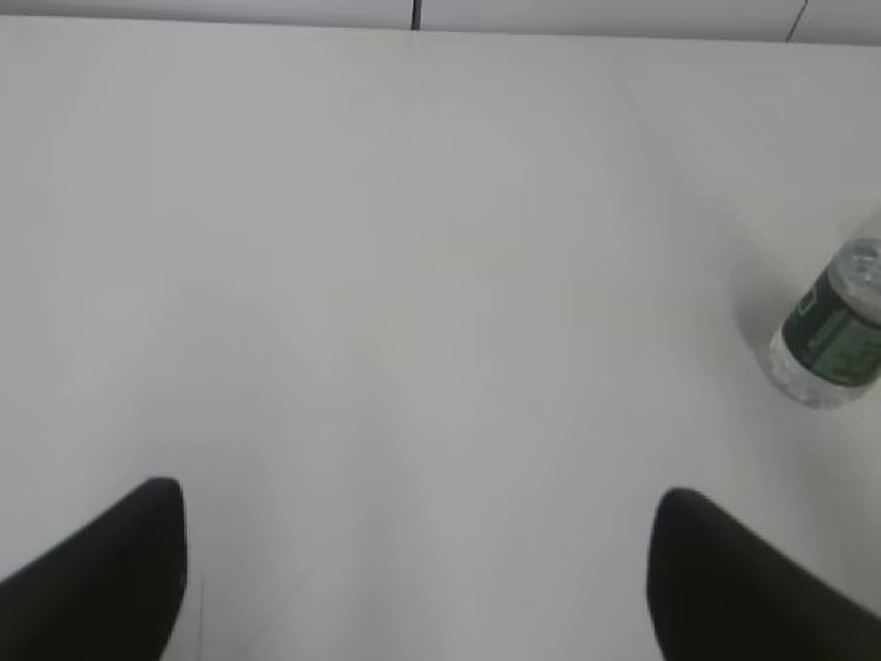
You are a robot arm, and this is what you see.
### From this vantage point, how far off is the bottle located at <832, 335>? Use a full sentence.
The bottle located at <832, 335> is at a depth of 39.9 cm.

### Would lining up on the bottle located at <832, 335> mean heading right? True or false?
True.

